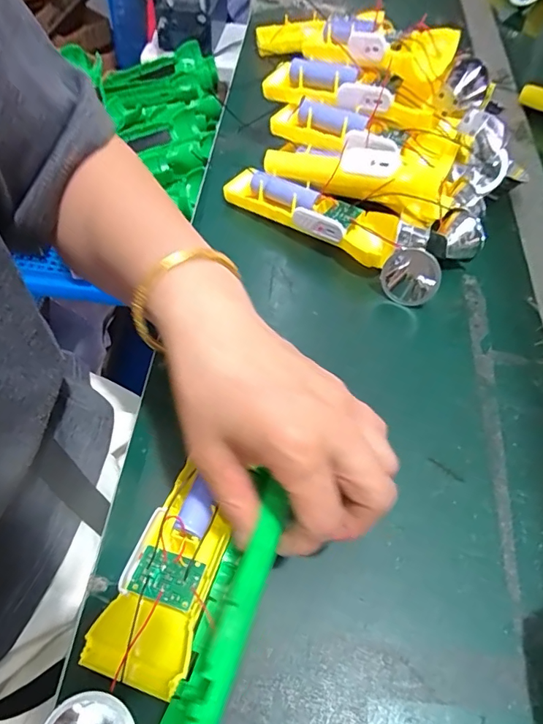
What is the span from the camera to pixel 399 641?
0.753 feet

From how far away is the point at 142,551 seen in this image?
23.0 centimetres

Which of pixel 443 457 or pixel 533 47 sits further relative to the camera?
pixel 533 47

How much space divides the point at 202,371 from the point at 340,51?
398 mm

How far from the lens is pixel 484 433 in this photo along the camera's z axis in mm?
316

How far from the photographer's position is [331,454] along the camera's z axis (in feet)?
0.629

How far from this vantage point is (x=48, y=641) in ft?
0.903

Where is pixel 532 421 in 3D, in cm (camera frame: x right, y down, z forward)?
(18.4, 4.7, 32.8)

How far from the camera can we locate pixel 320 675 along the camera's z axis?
217mm

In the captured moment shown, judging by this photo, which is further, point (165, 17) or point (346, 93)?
point (165, 17)

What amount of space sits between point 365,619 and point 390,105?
40.9cm

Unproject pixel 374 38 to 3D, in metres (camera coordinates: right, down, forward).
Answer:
(0.085, -0.266, 0.444)

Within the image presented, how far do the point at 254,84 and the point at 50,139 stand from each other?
49.6cm

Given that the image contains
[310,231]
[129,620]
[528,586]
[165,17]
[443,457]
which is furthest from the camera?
[165,17]

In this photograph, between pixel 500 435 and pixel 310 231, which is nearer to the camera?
pixel 500 435

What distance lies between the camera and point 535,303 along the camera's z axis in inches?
15.82

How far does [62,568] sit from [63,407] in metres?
0.123

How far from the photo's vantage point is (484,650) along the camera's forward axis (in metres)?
0.229

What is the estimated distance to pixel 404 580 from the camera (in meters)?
0.252

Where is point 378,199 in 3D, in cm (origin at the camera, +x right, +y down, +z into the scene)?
(8.8, -12.9, 41.2)

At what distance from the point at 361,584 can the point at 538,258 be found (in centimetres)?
34.5

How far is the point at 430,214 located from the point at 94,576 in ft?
1.181

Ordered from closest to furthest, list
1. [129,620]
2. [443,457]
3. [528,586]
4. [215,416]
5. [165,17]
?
1. [215,416]
2. [129,620]
3. [528,586]
4. [443,457]
5. [165,17]
